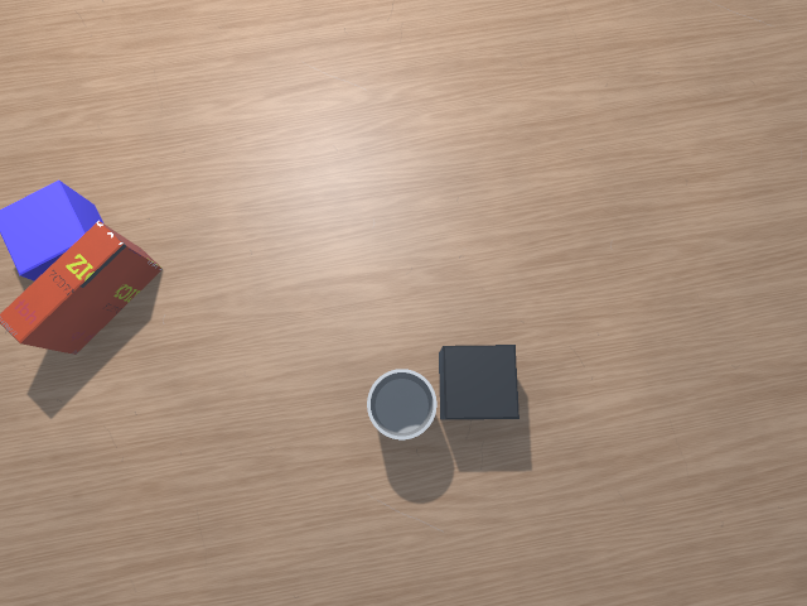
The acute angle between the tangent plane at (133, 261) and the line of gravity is 0°.
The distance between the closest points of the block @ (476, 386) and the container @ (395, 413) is 0.5 cm.
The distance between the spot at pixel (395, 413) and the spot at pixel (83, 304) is 19.0 cm.
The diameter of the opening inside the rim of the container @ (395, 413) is 3.4 cm.
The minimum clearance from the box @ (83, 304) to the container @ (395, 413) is 15.8 cm.
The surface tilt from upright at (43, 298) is 90°.
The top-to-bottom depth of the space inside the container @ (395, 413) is 3.9 cm.
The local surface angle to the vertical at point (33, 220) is 90°.
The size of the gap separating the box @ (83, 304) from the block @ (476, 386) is 18.5 cm.
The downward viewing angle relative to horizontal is 79°.
